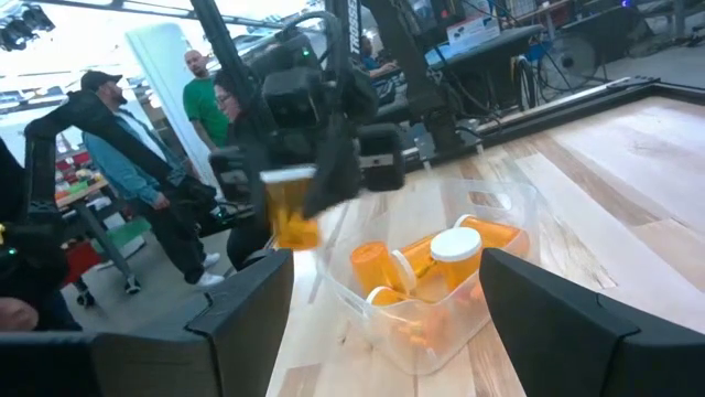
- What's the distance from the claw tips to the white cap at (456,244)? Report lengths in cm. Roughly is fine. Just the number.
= 22
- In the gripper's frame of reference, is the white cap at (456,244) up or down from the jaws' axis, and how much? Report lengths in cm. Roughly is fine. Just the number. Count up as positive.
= -9
